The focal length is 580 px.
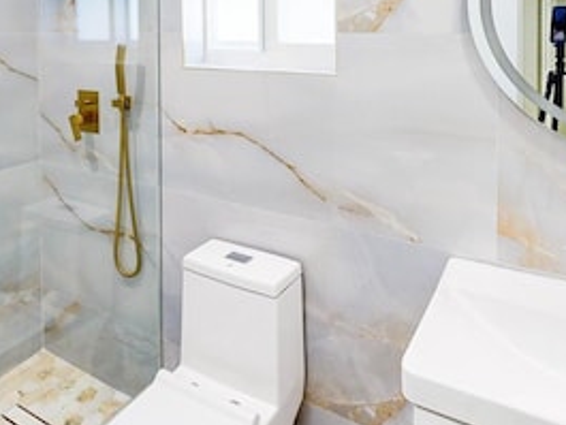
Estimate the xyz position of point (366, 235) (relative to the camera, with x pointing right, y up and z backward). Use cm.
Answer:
(22, -6, -153)

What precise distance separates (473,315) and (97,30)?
4.52 ft

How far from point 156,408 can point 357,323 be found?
22.7 inches

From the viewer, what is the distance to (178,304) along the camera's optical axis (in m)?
1.91

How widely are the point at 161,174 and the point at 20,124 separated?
0.45 m

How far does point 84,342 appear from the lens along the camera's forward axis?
6.40ft

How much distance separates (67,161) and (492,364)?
4.64 ft

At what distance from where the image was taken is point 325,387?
1683mm

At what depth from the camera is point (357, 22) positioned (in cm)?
145

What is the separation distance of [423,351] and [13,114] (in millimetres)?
1417

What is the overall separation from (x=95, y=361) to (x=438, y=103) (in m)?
1.39

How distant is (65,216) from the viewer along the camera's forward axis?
6.21 feet

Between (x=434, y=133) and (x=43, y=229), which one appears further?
(x=43, y=229)

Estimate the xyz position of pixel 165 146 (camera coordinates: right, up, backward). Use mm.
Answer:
(-376, 212, -1852)

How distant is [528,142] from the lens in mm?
1266

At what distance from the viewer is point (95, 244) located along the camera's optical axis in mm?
1923

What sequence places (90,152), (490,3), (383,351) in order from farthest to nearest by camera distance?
(90,152), (383,351), (490,3)

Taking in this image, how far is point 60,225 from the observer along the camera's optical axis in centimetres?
190

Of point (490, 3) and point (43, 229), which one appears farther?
point (43, 229)

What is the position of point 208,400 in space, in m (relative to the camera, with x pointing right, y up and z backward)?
(-0.20, -0.50, -1.54)

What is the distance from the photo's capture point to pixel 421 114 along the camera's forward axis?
139cm

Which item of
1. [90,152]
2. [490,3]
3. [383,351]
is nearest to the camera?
[490,3]

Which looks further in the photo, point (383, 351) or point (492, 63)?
point (383, 351)
